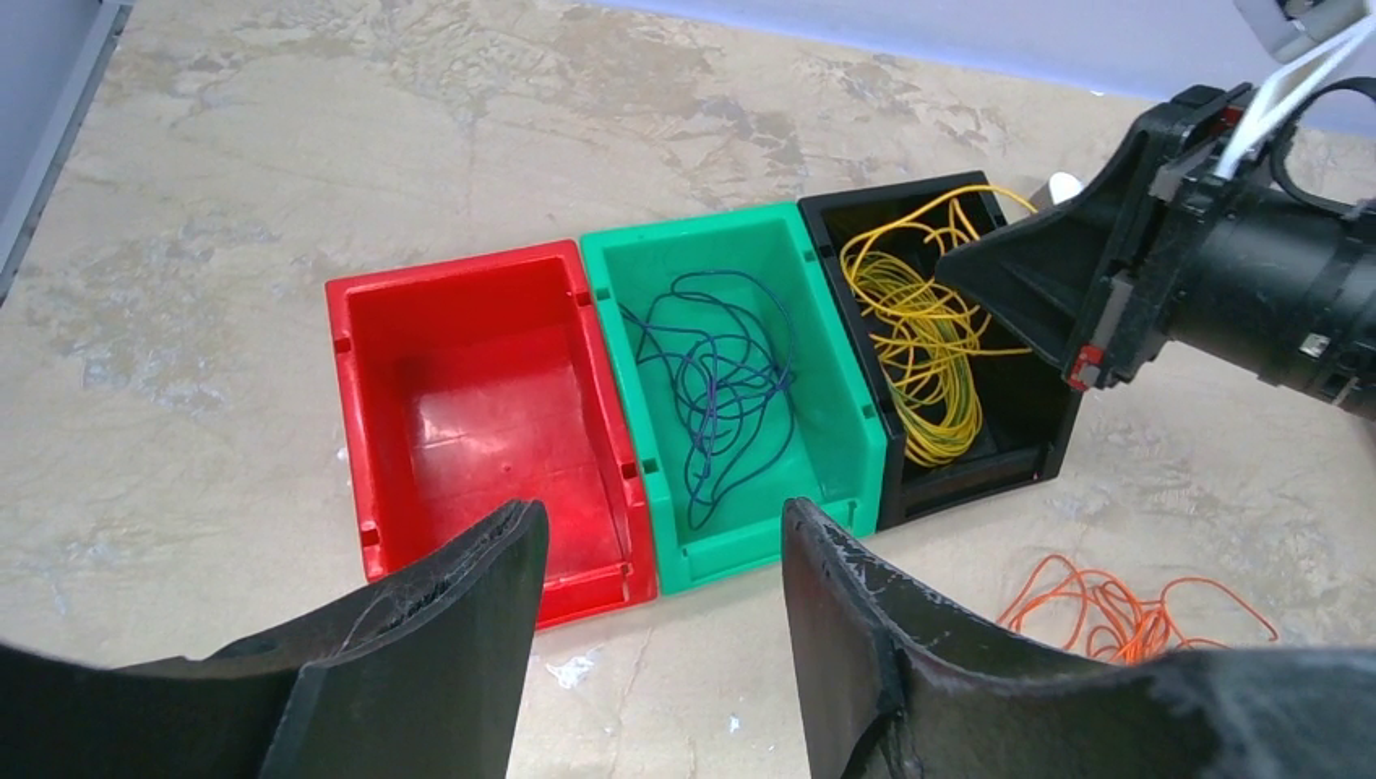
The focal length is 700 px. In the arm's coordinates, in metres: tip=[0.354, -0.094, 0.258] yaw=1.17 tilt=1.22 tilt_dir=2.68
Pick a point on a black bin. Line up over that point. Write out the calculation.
Black bin: at (1014, 455)
Going straight down, the gripper lands at: (613, 606)
Gap right in the picture: about 0.219 m
Gap up in the picture: about 0.083 m
Picture right, in the arm's axes = (cos(yaw), sin(yaw)) = (cos(1.17), sin(1.17)) = (0.390, 0.921)
Picture up, in the arm's axes = (-sin(yaw), cos(yaw)) = (-0.921, 0.390)
Move = gap right * picture right + gap up * picture up = 0.219 * (0.390, 0.921) + 0.083 * (-0.921, 0.390) = (0.009, 0.234) m
Goal = tip + move = (0.354, -0.094) + (0.009, 0.234) = (0.363, 0.140) m
Distance to move = sqrt(0.009^2 + 0.234^2) = 0.234 m
Already lined up (within 0.02 m)? 0.234 >= 0.02, so no
